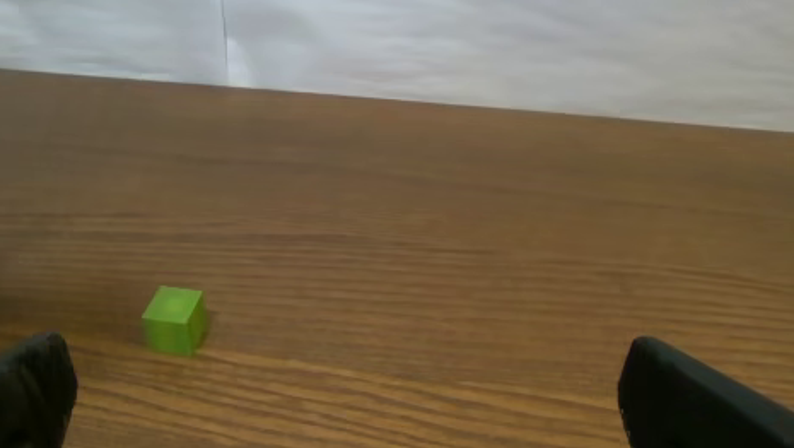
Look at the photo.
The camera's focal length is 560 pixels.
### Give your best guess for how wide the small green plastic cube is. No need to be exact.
roughly 3cm

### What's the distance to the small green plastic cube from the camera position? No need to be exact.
roughly 30cm

